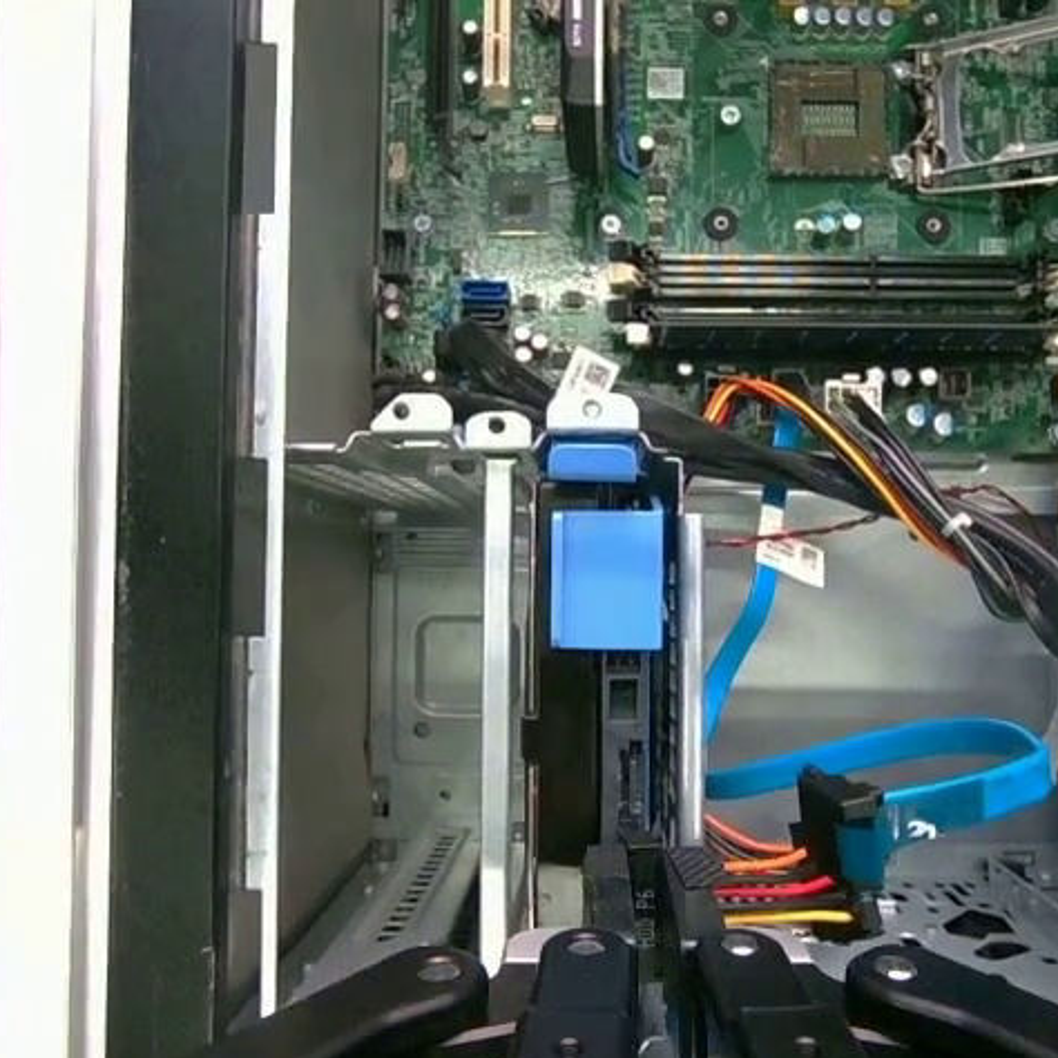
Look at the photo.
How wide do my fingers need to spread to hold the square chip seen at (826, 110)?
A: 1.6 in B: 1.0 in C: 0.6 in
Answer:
A
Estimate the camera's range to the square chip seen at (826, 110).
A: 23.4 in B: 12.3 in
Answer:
B
